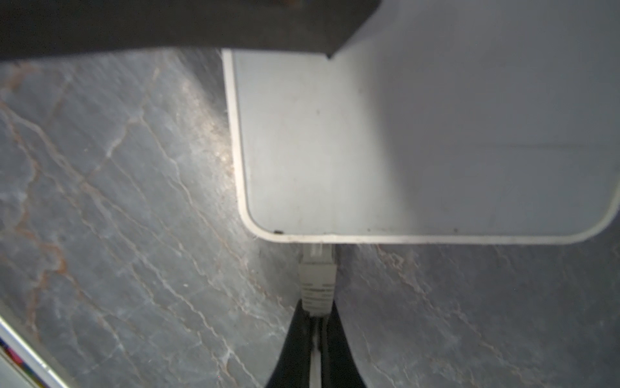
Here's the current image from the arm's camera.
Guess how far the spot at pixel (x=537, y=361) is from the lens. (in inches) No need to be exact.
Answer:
around 4 in
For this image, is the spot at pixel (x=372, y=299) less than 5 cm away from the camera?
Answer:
no
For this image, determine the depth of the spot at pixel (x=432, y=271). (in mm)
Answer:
around 91 mm
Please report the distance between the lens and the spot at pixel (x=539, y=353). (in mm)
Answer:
around 100 mm
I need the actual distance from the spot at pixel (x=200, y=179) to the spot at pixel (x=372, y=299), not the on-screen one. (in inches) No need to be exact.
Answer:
around 3 in
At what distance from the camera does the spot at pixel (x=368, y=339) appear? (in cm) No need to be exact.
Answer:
around 10 cm
